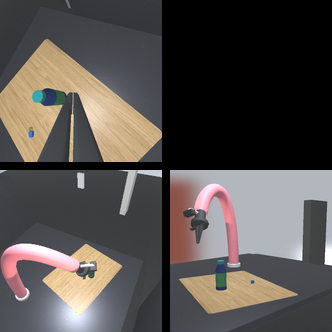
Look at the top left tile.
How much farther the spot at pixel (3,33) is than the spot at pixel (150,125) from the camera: 1.445 m.
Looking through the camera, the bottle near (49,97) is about 0.243 m away.
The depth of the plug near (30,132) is 0.332 m.
